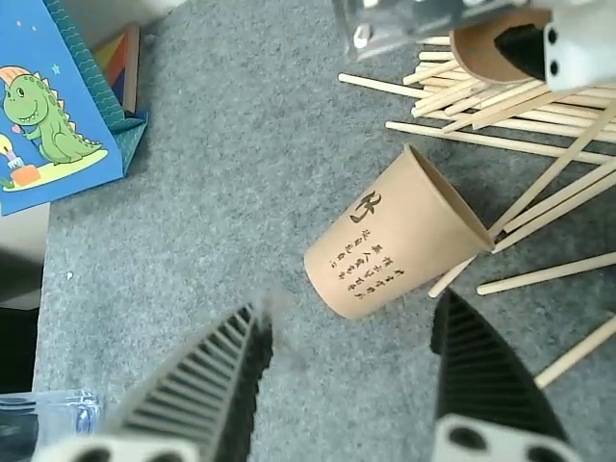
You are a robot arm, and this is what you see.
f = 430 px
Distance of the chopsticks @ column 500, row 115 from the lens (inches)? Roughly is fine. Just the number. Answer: 10
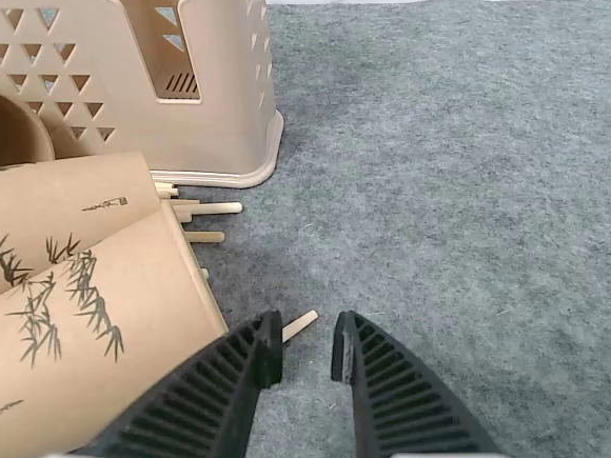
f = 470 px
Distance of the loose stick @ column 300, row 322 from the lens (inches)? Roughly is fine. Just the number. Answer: 8
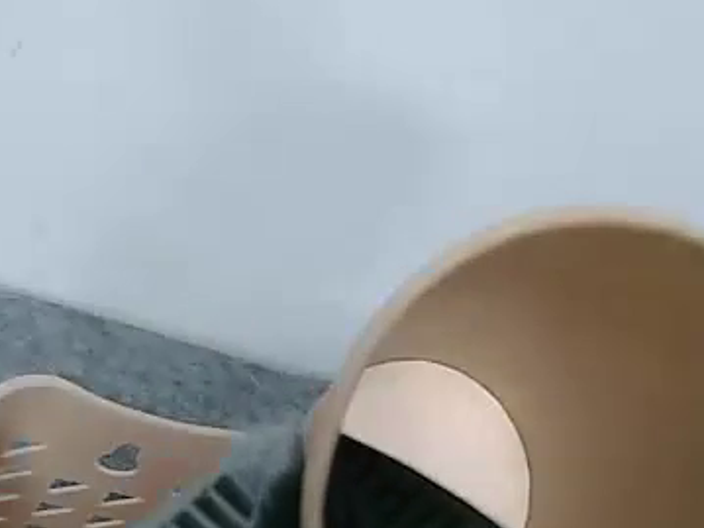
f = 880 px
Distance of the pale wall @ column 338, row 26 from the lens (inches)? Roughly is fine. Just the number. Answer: 13
